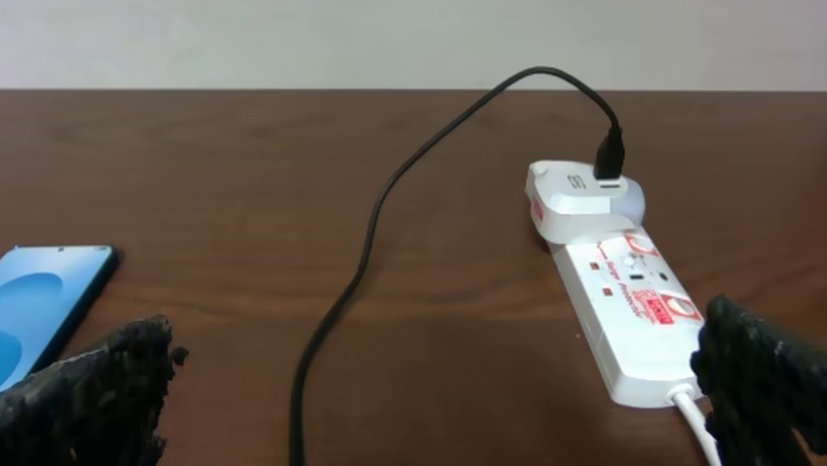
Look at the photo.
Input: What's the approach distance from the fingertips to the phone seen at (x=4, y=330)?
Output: About 157 mm
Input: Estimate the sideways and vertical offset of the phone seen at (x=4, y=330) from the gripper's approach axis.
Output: Left 232 mm, down 133 mm
